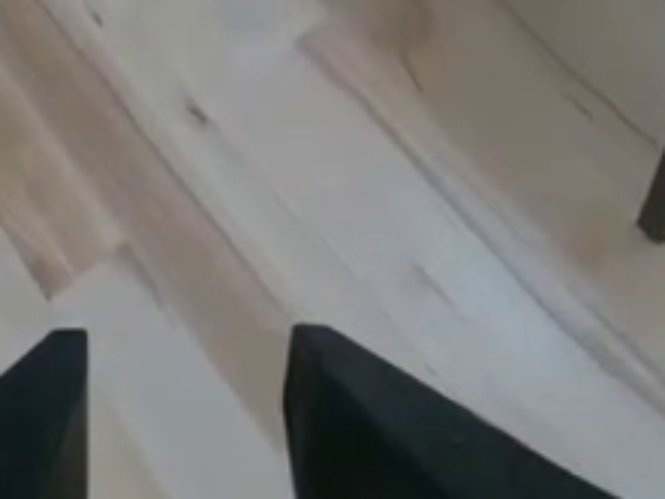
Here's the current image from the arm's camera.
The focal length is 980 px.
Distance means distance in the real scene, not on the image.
The Euclidean distance from the spot at (491, 254) to the spot at (221, 344) measures 11.0cm.
In this image, the depth of the spot at (546, 184) is roughly 40.0cm.
The real-world distance between the spot at (546, 184) and the spot at (203, 70) is approximately 15.3cm.
The distance between the camera and the spot at (528, 73) comes out to 41.5cm.
The distance of the spot at (528, 73) from the spot at (413, 247) is about 8.5cm.
The distance between the lens and the spot at (203, 70) is 43.7cm.
The spot at (413, 247) is at a depth of 39.9cm.
Looking through the camera, the spot at (142, 422) is about 39.1cm away.
